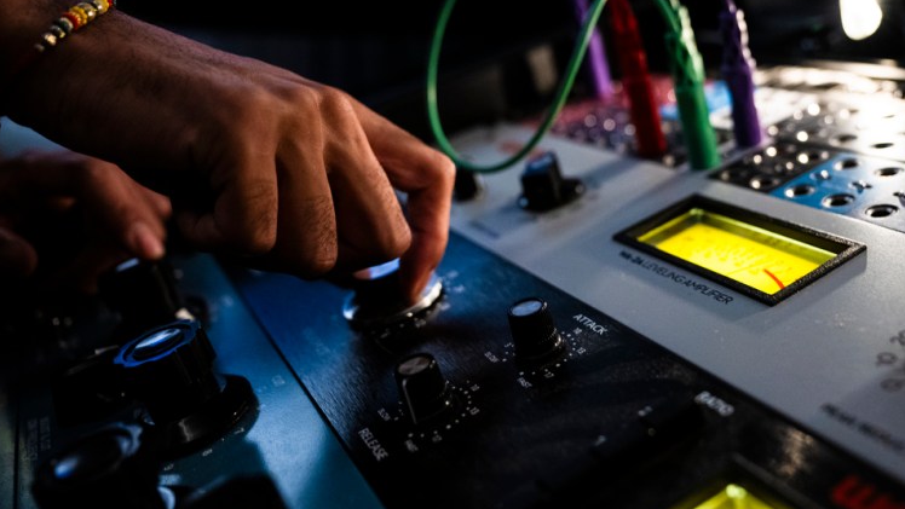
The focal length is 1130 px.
Q1. Along the viewing direction, how far away is the vu meter at (739,247) (m)? Round it.
A1. 0.40

